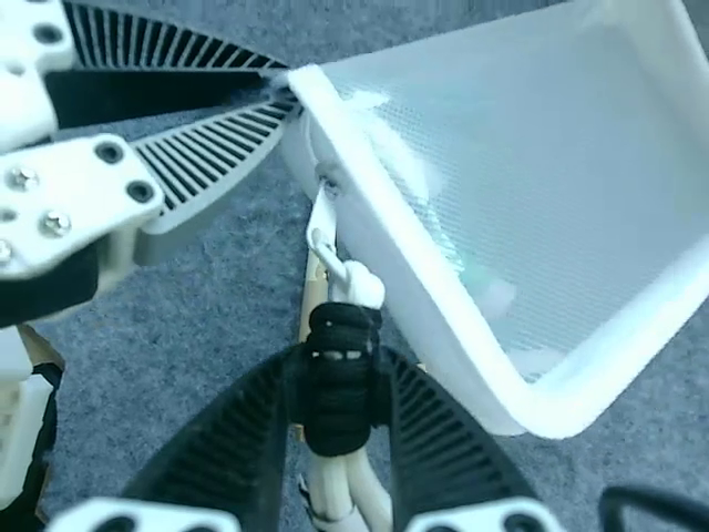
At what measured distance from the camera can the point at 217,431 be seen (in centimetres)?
9.3

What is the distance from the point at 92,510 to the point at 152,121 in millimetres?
217

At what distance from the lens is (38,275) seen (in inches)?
3.69

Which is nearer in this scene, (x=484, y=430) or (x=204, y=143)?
(x=484, y=430)

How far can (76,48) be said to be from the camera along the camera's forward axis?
0.127 meters

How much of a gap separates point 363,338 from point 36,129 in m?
0.089

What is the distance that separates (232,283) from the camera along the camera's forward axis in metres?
0.236

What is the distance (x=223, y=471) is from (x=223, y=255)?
0.164 meters

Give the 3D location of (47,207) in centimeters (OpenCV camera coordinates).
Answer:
(-6.0, -1.1, 9.4)

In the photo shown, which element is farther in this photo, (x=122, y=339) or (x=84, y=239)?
(x=122, y=339)

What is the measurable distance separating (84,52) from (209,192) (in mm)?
47

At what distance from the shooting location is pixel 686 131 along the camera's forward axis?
25.1cm

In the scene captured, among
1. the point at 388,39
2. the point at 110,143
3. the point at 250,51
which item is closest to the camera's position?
the point at 110,143

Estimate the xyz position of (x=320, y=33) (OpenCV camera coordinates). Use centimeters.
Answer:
(-2.4, -12.0, 25.9)

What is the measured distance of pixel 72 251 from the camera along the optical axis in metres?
0.096

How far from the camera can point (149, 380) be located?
227 mm

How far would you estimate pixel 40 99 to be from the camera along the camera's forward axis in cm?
11.5
